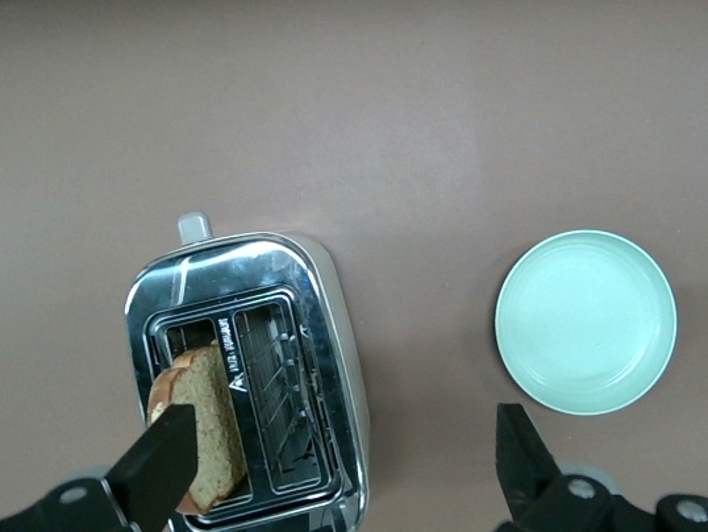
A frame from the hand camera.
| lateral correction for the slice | left |
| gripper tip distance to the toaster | 23 centimeters |
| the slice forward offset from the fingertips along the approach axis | 20 centimeters |
